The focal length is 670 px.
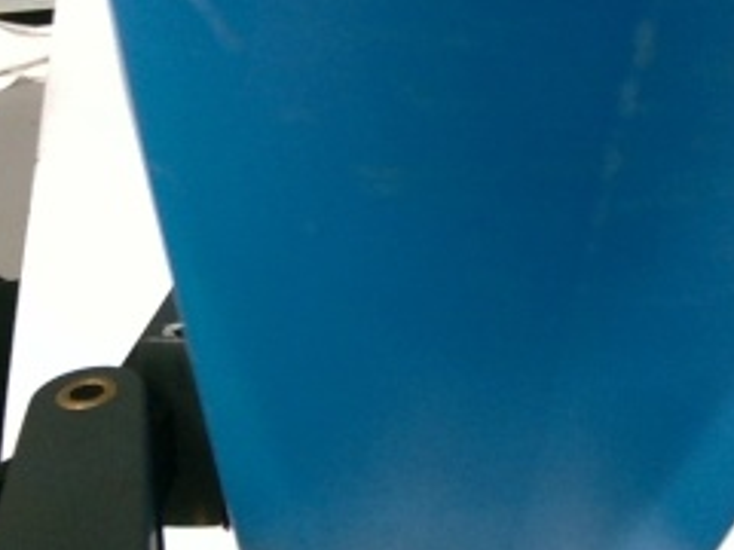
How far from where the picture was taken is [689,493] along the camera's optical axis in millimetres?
62

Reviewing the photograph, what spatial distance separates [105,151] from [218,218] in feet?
0.976

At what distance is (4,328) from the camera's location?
388 mm

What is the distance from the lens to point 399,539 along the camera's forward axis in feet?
0.210

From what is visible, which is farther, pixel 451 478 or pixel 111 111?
pixel 111 111

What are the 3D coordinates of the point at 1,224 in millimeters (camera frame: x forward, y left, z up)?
(1286, 715, 99)

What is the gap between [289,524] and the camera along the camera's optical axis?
0.068 m

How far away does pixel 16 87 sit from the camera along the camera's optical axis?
163.3 cm

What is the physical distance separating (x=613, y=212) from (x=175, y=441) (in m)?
0.060

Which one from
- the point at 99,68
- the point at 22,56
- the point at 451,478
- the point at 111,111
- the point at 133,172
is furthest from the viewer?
the point at 22,56

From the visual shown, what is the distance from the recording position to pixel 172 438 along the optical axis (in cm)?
8.0

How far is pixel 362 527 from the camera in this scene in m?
0.064

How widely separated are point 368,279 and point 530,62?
0.018 m

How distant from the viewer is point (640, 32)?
1.32 inches

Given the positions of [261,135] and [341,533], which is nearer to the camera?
[261,135]

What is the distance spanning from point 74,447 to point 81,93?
1.087 feet

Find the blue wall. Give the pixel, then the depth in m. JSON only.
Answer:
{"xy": [539, 224], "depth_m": 0.041}

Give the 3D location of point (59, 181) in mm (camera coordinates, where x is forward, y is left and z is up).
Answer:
(297, 139, 42)
